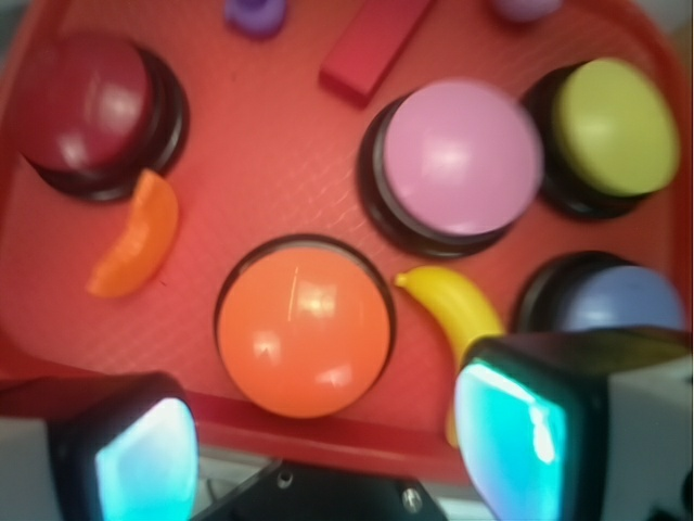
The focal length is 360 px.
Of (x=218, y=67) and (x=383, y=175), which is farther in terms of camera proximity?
(x=218, y=67)

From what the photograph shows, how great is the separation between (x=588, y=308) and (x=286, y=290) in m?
0.132

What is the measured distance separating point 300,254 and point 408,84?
0.114 m

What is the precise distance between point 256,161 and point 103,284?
0.303ft

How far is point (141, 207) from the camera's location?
155 mm

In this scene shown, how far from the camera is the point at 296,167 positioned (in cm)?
18.3

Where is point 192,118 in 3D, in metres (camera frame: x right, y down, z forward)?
(-0.072, -0.077, 0.184)

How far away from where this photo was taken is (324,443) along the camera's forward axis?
0.536ft

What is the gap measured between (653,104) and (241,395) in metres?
0.255

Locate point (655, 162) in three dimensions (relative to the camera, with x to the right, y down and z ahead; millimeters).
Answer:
(158, -50, 158)

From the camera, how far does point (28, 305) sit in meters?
0.175

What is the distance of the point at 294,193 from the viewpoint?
18.2 centimetres

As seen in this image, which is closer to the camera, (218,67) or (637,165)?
(637,165)

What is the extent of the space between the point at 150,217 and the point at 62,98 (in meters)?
0.067

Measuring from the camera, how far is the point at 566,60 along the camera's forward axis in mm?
196

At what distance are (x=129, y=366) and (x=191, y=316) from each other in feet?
0.133

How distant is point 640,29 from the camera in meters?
0.198

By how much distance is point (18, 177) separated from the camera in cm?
17.8

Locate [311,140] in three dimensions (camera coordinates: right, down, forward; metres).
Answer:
(-0.009, -0.065, 0.184)

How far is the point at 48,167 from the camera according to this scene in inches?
5.97

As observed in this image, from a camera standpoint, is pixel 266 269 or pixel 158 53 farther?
pixel 158 53
